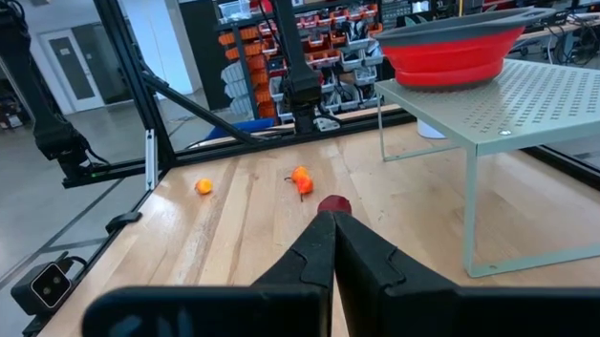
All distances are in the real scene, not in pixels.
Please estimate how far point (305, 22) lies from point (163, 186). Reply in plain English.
That's roughly 194.5 cm.
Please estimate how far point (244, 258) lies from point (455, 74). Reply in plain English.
That's roughly 36.9 cm.
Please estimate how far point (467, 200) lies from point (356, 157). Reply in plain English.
That's roughly 36.2 cm.
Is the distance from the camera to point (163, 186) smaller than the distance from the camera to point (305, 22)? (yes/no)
Yes
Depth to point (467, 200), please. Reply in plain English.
Its depth is about 29.6 cm.
